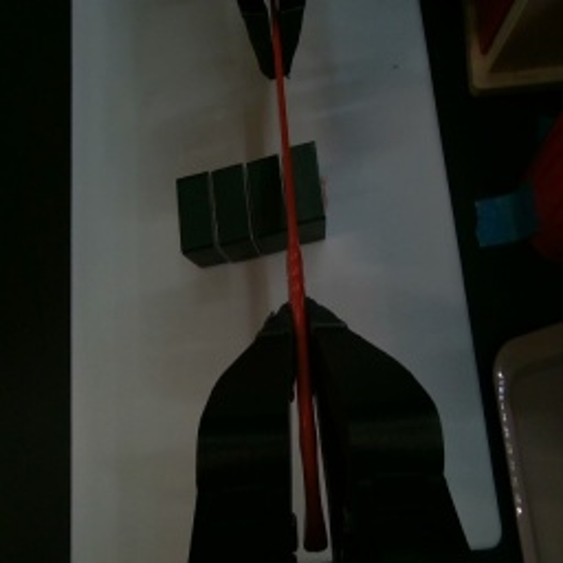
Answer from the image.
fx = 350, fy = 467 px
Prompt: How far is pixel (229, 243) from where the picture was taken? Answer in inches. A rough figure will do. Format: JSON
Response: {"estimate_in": 8}

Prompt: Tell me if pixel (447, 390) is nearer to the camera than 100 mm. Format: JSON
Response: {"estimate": false}

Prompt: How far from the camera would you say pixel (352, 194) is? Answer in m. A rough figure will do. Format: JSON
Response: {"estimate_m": 0.25}

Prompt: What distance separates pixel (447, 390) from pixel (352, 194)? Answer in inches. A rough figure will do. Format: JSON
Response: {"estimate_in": 5}

